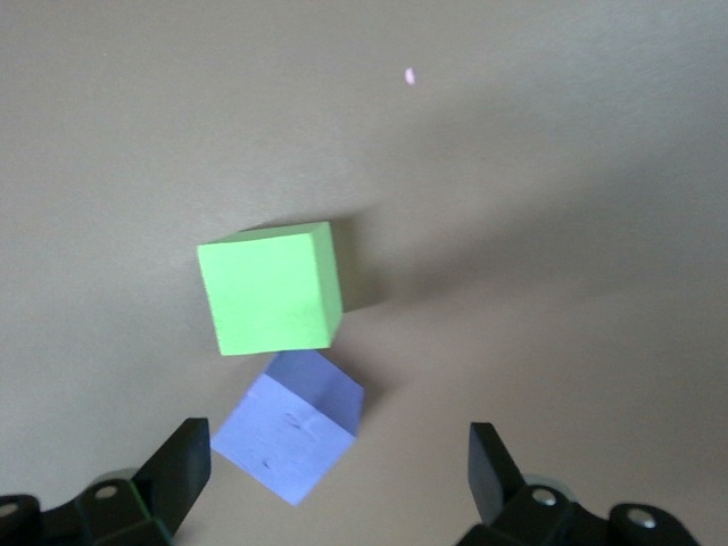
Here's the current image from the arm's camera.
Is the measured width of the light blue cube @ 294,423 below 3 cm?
no
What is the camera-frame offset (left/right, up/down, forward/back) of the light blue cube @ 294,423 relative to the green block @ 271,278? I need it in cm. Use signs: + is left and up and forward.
[-1, -8, +2]
